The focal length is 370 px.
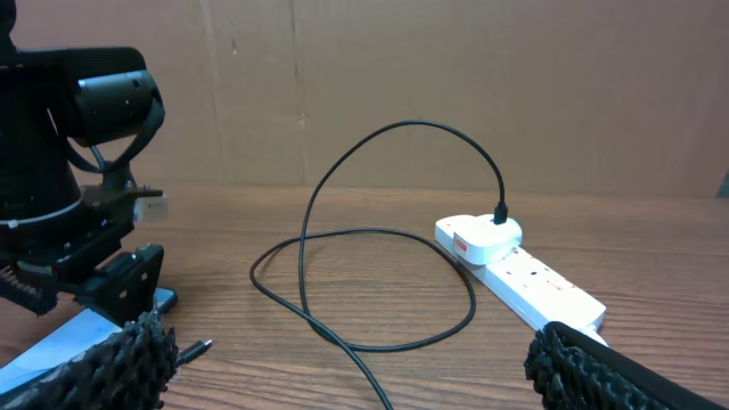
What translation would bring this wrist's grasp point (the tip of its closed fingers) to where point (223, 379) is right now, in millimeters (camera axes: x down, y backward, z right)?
(107, -201, -110)

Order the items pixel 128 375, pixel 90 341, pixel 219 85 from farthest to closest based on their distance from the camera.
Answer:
1. pixel 219 85
2. pixel 90 341
3. pixel 128 375

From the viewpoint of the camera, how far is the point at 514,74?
21.35 inches

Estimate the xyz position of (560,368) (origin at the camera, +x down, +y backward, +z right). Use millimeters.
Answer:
(38, -86, 47)

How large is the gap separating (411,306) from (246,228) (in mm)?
270

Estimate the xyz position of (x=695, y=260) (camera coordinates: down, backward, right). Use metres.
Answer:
(0.066, -0.429, 0.392)

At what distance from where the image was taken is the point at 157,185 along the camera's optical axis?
675mm

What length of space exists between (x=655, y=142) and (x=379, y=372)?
55.5 cm

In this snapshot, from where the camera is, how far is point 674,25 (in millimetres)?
493

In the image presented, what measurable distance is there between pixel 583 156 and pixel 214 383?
59.1cm

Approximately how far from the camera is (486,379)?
0.954 feet

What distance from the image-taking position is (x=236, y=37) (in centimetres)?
56.7

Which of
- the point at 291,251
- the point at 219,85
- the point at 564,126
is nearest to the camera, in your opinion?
the point at 291,251

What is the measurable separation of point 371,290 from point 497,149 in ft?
1.11

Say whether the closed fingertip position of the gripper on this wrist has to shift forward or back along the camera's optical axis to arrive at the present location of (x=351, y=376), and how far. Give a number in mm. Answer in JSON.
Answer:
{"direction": "forward", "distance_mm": 202}

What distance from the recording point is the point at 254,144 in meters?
0.63

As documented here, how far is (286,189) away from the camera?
0.64m

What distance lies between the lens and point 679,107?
0.53 metres

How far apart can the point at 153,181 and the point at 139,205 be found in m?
0.41

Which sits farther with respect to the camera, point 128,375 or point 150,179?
point 150,179

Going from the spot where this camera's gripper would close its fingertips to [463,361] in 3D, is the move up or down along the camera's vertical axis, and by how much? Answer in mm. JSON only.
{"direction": "down", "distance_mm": 97}

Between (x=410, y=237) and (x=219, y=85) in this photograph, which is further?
(x=219, y=85)

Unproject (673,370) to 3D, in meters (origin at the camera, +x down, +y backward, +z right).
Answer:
(0.135, -0.295, 0.252)

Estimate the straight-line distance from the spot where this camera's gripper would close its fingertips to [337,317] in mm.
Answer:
276

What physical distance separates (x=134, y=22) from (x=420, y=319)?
2.010 ft

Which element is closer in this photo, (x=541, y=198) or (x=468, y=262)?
(x=468, y=262)

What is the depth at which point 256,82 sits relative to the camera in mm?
592
